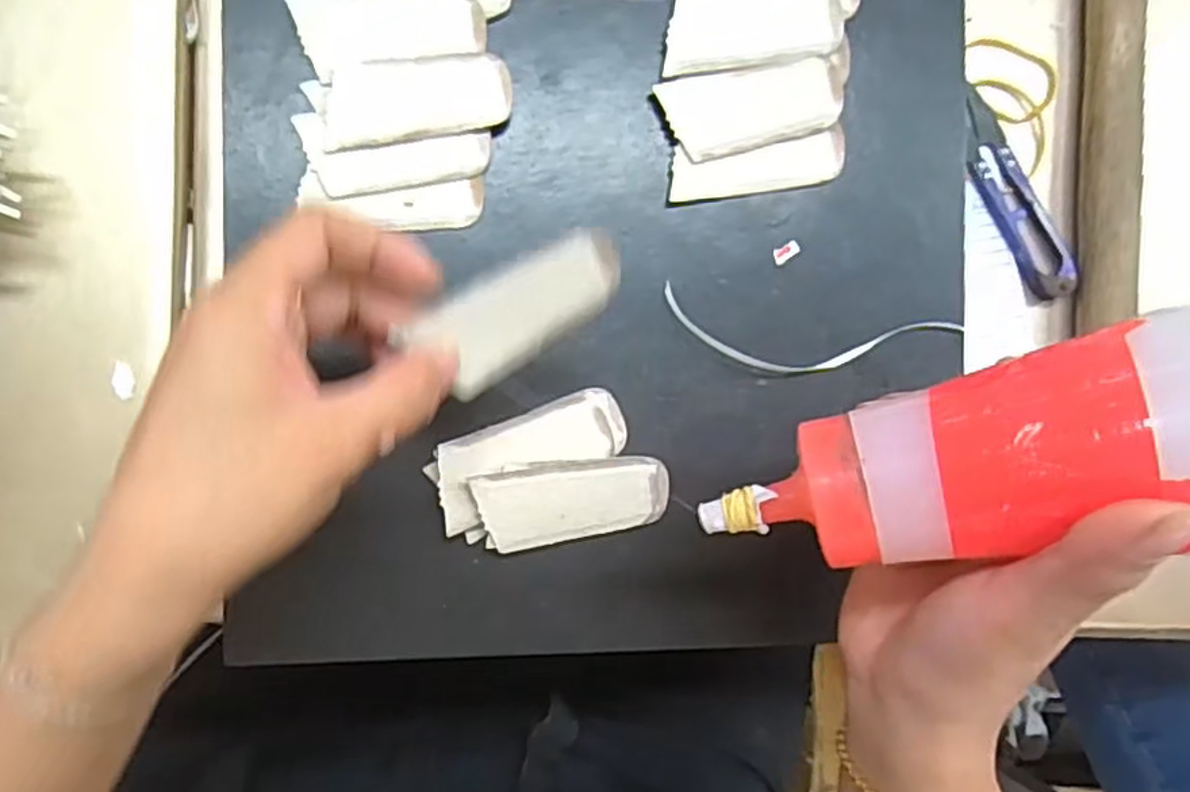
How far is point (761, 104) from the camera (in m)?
0.33
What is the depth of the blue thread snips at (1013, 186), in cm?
36.3
